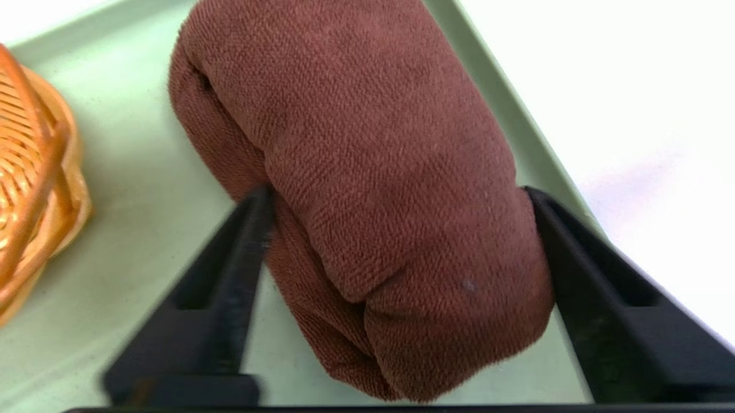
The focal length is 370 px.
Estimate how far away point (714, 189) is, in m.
0.16
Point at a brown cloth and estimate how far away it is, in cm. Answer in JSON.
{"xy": [330, 108], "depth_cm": 8.8}
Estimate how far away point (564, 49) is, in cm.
16.4
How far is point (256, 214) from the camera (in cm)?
10.0
